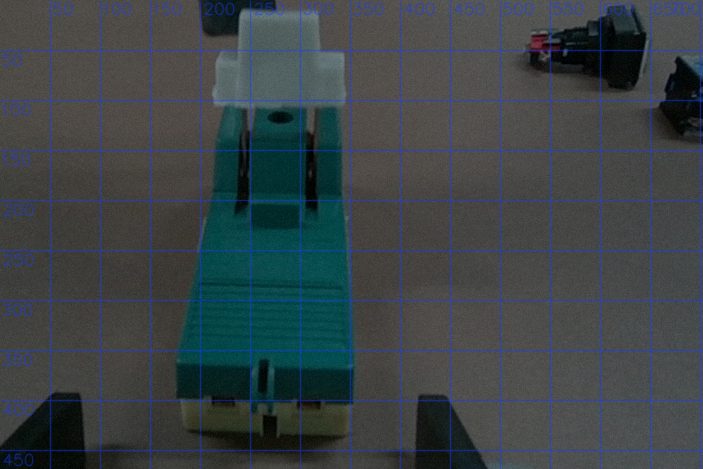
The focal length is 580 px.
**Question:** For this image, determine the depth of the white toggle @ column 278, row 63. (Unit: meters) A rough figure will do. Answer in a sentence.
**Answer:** That's 0.18 meters.

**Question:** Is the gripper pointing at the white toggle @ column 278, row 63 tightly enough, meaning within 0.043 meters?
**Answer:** No

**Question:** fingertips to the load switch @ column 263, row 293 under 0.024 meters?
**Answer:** No

